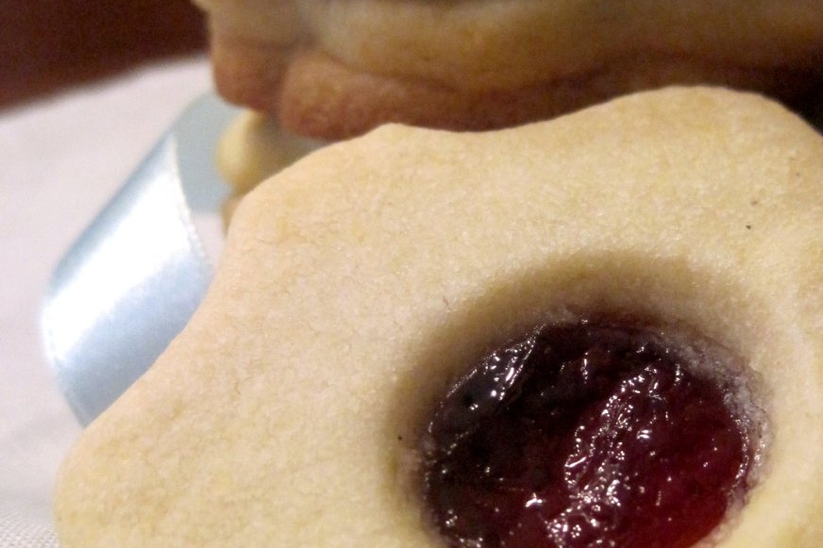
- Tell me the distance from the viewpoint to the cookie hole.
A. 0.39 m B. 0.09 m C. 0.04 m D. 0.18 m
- B
